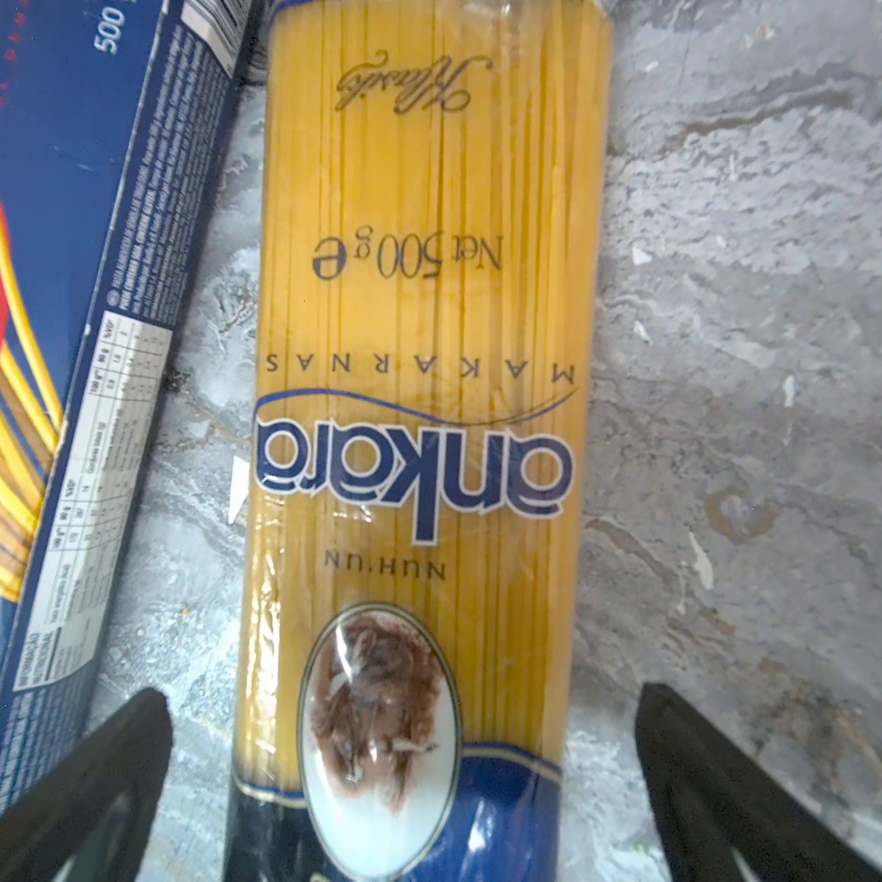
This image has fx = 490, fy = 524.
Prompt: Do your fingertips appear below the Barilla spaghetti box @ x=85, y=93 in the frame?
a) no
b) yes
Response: b) yes

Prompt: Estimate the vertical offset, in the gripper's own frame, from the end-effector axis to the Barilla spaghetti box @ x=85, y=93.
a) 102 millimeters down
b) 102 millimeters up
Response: b) 102 millimeters up

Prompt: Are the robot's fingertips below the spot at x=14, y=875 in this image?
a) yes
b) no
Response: b) no

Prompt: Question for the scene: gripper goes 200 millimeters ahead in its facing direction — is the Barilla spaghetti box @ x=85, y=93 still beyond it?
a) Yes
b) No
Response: b) No

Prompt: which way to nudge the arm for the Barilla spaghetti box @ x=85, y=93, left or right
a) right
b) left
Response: b) left

